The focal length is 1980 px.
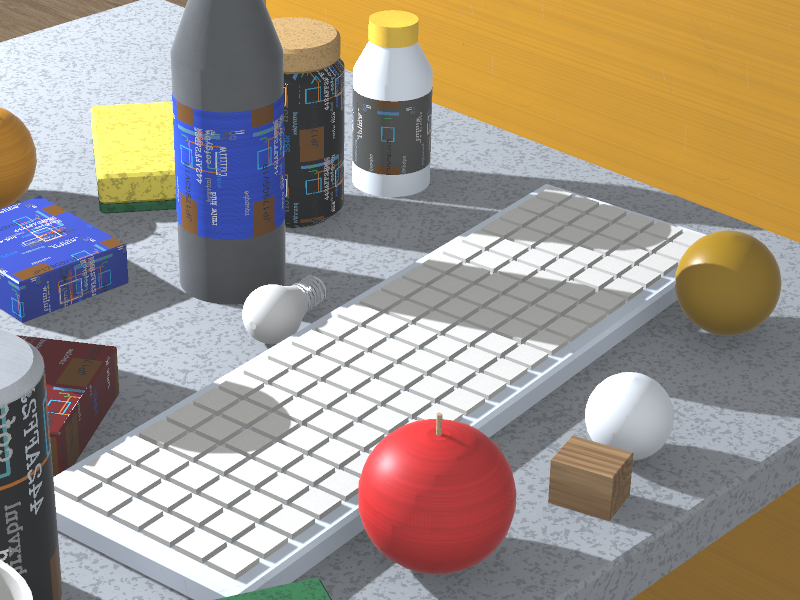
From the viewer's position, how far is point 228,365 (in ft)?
3.407

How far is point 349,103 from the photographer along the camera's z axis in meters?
1.354

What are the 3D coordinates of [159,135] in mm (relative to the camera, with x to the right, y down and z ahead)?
(-150, -103, 1237)

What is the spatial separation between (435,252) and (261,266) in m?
0.103

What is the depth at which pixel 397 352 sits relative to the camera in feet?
3.345

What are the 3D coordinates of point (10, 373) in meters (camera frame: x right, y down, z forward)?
(-0.155, 0.029, 0.788)

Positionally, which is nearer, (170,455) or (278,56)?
(170,455)

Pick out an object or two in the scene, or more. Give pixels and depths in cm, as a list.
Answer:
- bulb (281, 308): 104.1 cm
- keyboard (360, 377): 99.7 cm

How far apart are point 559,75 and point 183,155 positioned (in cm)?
45.0

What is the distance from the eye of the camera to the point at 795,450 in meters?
0.984

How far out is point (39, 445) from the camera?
80.2cm

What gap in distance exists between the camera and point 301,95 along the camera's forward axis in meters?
1.137

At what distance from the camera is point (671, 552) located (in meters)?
0.926

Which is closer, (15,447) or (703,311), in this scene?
(15,447)

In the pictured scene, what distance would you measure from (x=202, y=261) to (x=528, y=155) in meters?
0.282

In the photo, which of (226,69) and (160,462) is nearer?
(160,462)

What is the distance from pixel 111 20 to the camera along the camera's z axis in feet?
4.881

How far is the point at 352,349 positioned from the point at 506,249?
0.145 m
